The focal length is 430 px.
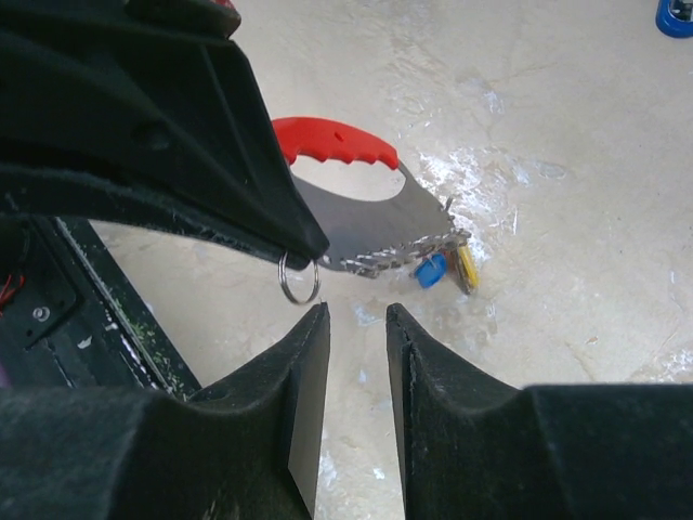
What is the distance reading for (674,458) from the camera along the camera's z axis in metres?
0.03

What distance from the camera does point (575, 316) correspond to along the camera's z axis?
30.9 centimetres

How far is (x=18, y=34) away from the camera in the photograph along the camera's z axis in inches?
3.04

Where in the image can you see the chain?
(394, 258)

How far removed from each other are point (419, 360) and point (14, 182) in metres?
0.10

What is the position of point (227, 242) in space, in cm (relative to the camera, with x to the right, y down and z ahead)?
(-4.0, -0.8, 13.7)

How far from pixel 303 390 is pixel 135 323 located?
0.34 meters

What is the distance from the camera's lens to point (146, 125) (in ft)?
0.32

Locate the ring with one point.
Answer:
[300,280]

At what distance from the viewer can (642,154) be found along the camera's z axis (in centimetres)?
32.6

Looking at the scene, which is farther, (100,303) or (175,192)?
(100,303)

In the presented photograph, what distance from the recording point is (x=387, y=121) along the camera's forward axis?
377 mm

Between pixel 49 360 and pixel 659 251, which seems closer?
pixel 659 251

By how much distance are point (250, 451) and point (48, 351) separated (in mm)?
429

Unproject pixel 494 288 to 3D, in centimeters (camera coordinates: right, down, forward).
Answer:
(10.8, 1.8, 32.5)

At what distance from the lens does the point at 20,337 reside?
39.1 cm

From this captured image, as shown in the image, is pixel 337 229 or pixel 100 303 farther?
pixel 100 303

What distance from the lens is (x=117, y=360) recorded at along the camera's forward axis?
0.37 metres

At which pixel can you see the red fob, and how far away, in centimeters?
[337, 141], 19.2 centimeters
